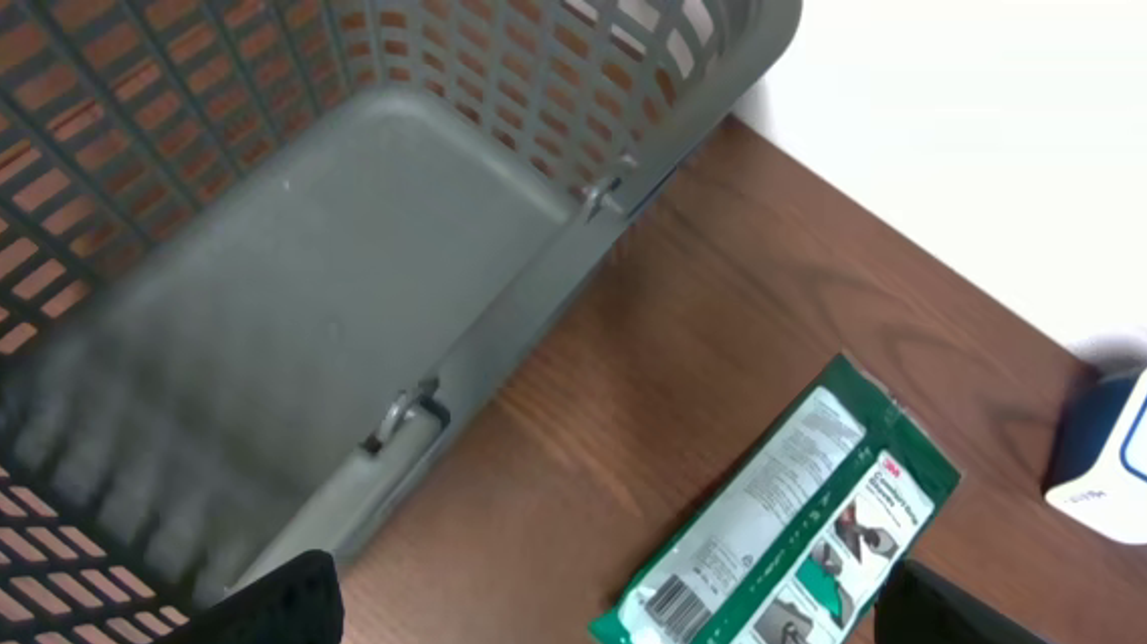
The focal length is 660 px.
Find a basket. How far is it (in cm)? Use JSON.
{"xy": [309, 192], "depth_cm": 48.7}
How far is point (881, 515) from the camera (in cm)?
48.8
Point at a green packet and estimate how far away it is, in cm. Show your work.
Position in the image: (730, 622)
Edge pixels: (714, 500), (852, 624)
Apparent size = √((852 - 714)² + (624 - 500)²) = 186 px
True size ≈ 12.9 cm
Distance = focal length · true size / apparent size = 660 · 12.9 / 186 = 45.8 cm
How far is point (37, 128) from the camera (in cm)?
33.6
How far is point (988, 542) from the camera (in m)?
0.51
